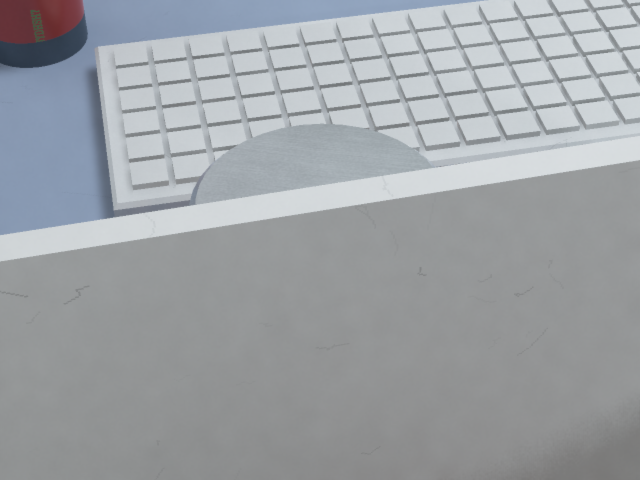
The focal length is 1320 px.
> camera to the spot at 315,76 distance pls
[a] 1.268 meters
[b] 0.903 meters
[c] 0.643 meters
[c]
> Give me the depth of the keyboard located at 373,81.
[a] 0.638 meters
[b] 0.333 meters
[a]
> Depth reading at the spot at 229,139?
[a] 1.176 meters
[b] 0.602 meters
[b]
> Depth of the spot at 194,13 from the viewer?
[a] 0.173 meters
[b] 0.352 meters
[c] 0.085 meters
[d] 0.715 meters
[d]
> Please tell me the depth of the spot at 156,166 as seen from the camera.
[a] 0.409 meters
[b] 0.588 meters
[b]
